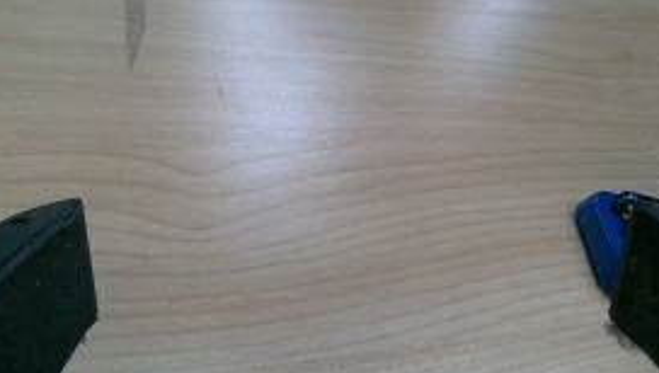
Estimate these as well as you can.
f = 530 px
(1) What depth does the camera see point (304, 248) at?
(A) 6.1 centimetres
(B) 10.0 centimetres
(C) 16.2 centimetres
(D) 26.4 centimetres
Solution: (C) 16.2 centimetres
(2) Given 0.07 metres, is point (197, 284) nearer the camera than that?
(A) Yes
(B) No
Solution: (B) No
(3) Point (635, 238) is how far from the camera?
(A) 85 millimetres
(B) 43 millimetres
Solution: (A) 85 millimetres
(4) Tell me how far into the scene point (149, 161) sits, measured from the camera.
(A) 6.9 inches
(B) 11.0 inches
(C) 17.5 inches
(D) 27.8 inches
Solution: (A) 6.9 inches
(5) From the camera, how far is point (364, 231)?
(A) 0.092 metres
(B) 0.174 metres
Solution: (B) 0.174 metres
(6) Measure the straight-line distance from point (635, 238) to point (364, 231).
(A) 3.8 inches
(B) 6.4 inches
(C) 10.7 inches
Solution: (A) 3.8 inches
